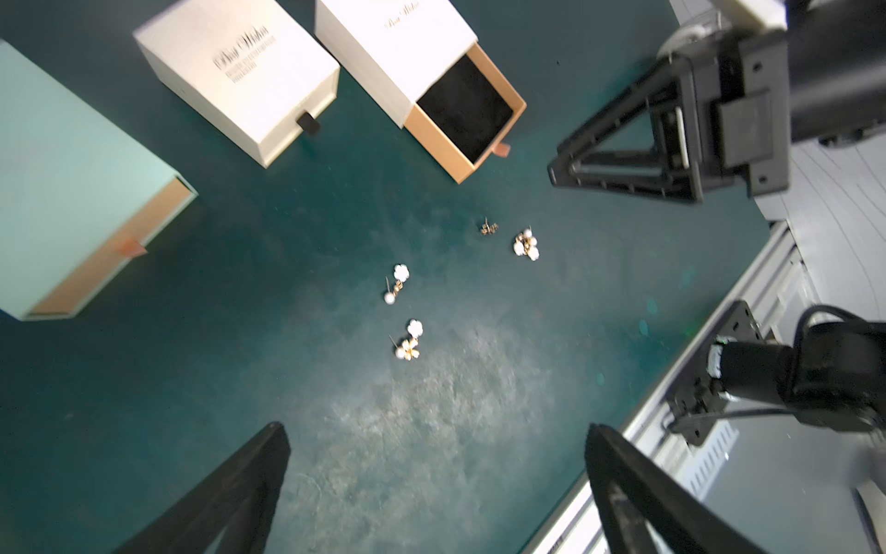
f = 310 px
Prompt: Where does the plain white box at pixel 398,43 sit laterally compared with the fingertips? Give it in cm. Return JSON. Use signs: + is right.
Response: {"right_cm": -3.0}

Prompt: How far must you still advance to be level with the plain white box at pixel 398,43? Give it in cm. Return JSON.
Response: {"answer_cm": 21.1}

